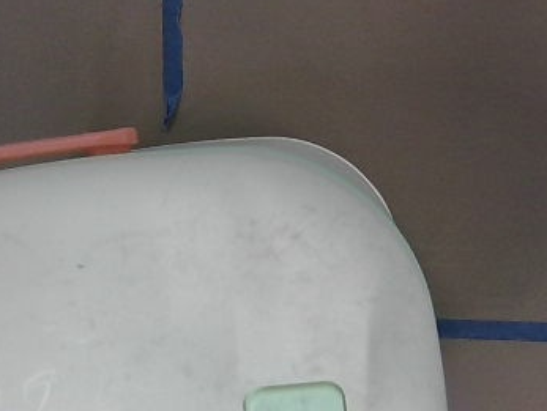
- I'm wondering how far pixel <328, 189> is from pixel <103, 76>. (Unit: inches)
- The segment joining pixel <103, 76> and pixel <328, 189> has a length of 8 in.
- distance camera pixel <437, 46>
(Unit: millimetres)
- The camera is separated from pixel <437, 46> by 346 mm.
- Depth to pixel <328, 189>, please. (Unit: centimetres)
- In this image, the depth of pixel <328, 189> is roughly 19 cm.
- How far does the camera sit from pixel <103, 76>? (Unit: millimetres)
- In this image, the depth of pixel <103, 76> is roughly 367 mm.
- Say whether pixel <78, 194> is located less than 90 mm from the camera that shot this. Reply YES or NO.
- NO
